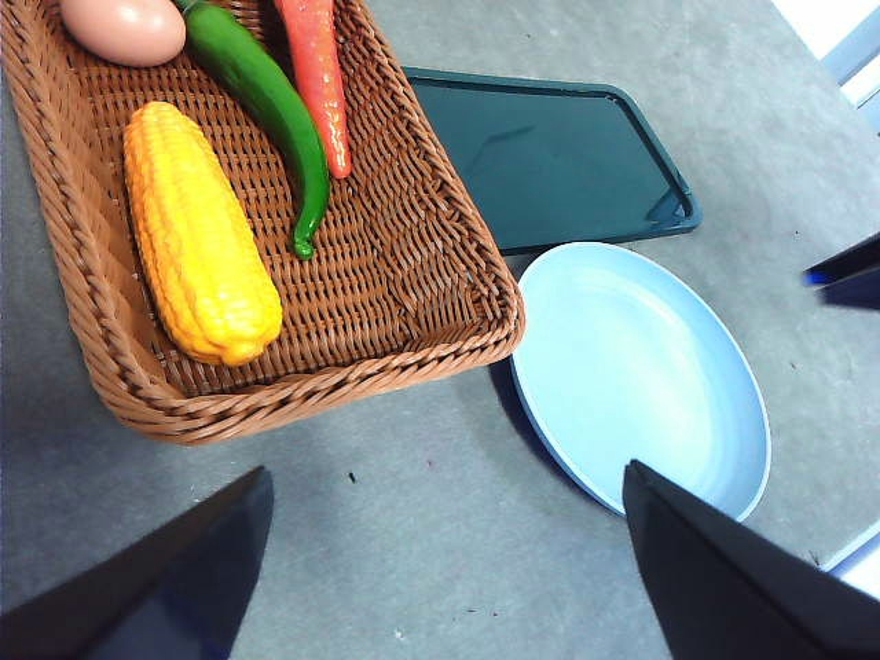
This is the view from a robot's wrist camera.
Query: Is the carrot at (319, 76) positioned less than 510 mm from the arm's fingertips?
Options: No | Yes
Result: Yes
Query: Is the basket at (440, 294) positioned less than 90 mm from the arm's fingertips?
Options: Yes | No
Result: No
Query: Is the corn at (197, 238) positioned less than 500 mm from the arm's fingertips?
Options: No | Yes
Result: Yes
Query: Is the green chili pepper at (268, 103) positioned less than 100 mm from the arm's fingertips?
Options: Yes | No
Result: No
Query: Is the tan egg at (125, 28) positioned less than 680 mm from the arm's fingertips?
Options: Yes | No
Result: Yes
